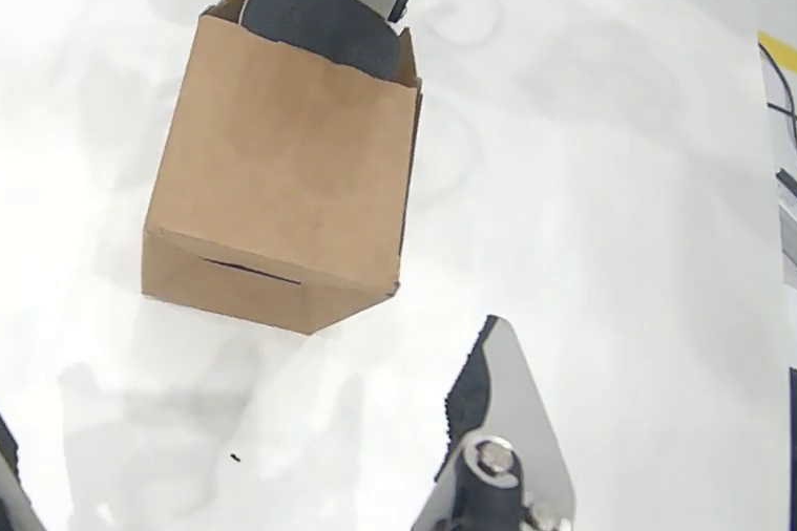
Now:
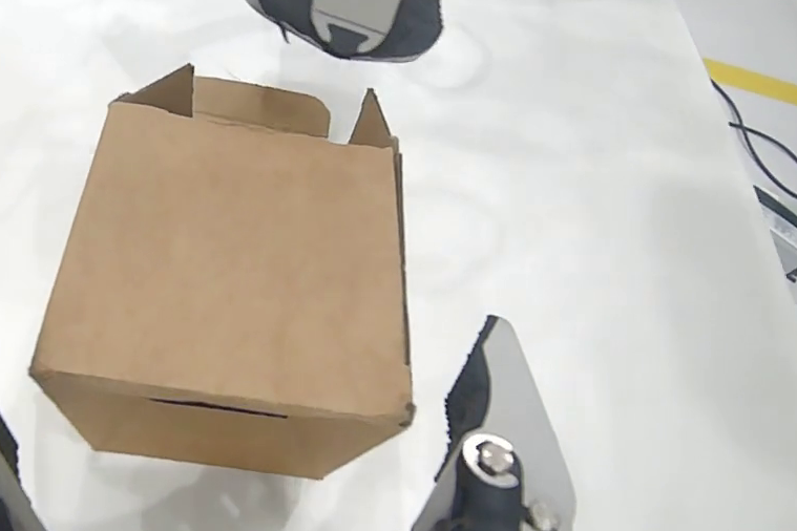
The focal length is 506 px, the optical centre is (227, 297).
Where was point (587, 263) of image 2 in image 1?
[619, 216]
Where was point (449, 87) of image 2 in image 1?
[534, 47]
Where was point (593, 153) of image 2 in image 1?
[644, 124]
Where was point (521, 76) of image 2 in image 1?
[597, 44]
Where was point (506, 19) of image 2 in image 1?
out of view
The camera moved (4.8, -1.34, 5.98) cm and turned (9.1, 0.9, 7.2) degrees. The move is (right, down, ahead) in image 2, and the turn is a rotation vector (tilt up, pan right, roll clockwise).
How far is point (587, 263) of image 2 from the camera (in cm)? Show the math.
Same point in image 1: (619, 216)
Lens distortion: too large to triangulate
Depth ≈ 23.0 cm
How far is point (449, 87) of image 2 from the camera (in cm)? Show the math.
Same point in image 1: (534, 47)
Lens distortion: too large to triangulate
Depth ≈ 27.9 cm
